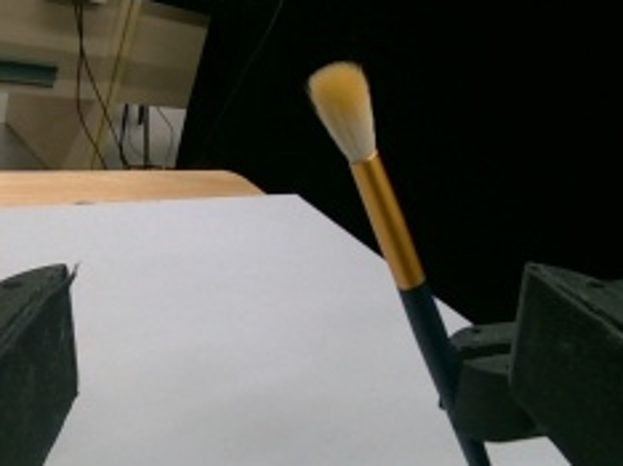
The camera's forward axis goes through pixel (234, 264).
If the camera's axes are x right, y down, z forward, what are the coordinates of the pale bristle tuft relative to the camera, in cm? (2.2, -3.8, 12.3)
